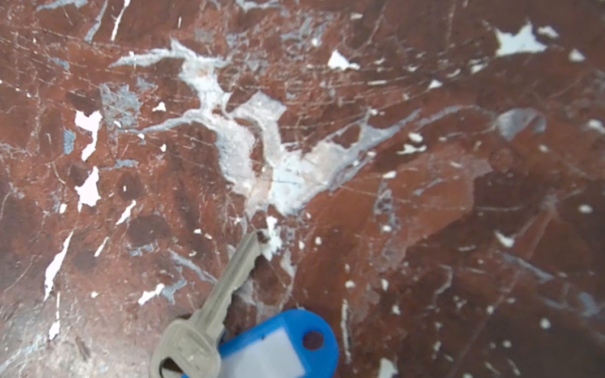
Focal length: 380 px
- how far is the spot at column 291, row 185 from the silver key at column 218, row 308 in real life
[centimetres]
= 4.3
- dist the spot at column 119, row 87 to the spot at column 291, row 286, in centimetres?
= 8.8
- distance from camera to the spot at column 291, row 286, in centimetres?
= 12.3
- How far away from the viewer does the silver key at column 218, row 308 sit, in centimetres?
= 11.3
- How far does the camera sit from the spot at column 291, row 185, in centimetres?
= 12.6
